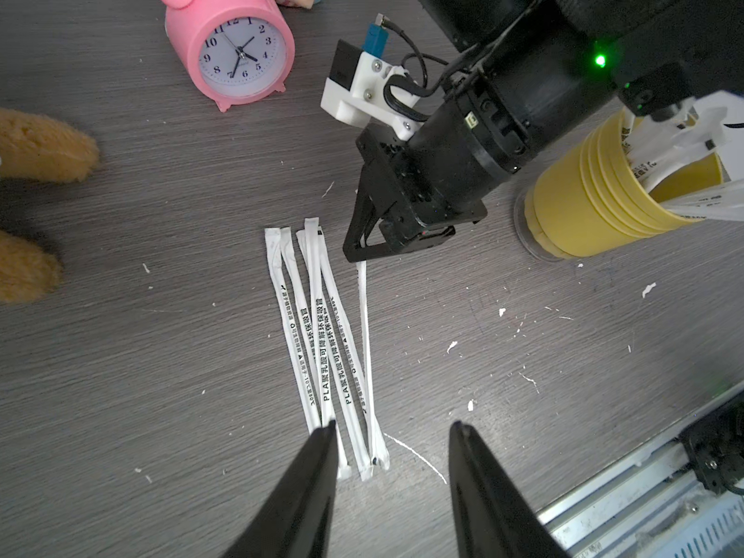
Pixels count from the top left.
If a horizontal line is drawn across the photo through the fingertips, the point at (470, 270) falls above it.
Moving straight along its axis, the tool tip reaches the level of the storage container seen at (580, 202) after 23 cm.
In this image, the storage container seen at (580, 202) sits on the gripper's right.
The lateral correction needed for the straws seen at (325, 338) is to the left.
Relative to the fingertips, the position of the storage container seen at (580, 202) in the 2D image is higher.
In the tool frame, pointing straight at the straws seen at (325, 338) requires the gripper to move down.
